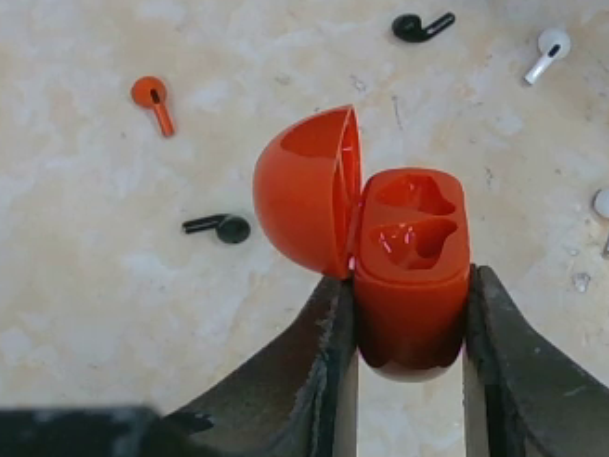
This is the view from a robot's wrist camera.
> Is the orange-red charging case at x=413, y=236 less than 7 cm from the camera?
nope
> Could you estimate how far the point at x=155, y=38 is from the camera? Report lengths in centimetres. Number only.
38.5
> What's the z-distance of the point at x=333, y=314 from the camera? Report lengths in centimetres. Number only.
11.8
